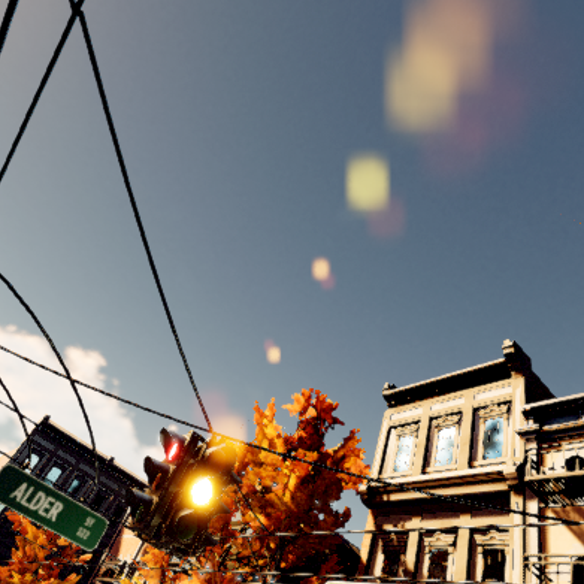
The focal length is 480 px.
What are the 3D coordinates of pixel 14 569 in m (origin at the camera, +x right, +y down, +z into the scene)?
(-11.84, 11.91, 19.76)

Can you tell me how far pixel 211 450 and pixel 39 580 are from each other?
22.1 meters

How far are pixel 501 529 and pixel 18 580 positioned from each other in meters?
18.9

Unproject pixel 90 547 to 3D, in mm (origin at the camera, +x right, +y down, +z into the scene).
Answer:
(-2942, 3750, 6777)

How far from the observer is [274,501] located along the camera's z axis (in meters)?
11.8

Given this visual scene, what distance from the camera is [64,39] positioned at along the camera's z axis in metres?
2.58

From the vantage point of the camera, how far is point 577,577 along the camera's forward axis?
9982 millimetres

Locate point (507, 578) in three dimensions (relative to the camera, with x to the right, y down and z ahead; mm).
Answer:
(5146, 6899, 11026)

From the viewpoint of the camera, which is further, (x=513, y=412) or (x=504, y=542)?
(x=513, y=412)

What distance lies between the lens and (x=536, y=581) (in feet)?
31.9

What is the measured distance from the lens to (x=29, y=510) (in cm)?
647

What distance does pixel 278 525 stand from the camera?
11721mm

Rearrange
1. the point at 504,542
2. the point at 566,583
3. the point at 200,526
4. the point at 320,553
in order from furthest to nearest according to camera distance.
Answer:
the point at 320,553 → the point at 504,542 → the point at 566,583 → the point at 200,526

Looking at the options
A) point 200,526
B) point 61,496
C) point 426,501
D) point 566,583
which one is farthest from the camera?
point 426,501

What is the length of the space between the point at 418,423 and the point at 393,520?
3.40 metres

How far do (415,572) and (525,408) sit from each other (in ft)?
18.0

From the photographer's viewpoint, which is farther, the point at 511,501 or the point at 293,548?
the point at 293,548

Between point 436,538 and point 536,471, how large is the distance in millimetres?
3528

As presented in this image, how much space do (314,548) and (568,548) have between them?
5816 mm

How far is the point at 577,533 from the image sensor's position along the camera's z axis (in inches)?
410

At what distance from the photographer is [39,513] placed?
6540 millimetres

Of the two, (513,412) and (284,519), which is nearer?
(284,519)

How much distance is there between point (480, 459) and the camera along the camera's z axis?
13530mm
